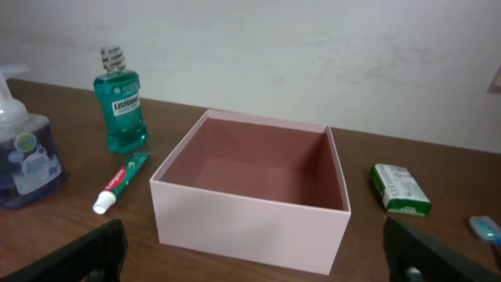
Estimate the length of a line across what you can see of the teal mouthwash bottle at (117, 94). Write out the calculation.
Real span ≈ 17.8 cm
Edges: (109, 46), (128, 151)
Span in pixels = √((128 − 109)² + (151 − 46)²) = 107 px
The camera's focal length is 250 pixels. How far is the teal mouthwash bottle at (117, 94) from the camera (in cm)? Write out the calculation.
Distance = focal length × real span ÷ span in pixels = 250 × 17.8 ÷ 107 = 41.6 cm
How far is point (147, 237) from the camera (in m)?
0.297
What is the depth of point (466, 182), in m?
0.445
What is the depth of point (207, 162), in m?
0.438
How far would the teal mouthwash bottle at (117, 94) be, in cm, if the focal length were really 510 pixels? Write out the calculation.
Distance = focal length × real span ÷ span in pixels = 510 × 17.8 ÷ 107 = 84.8 cm
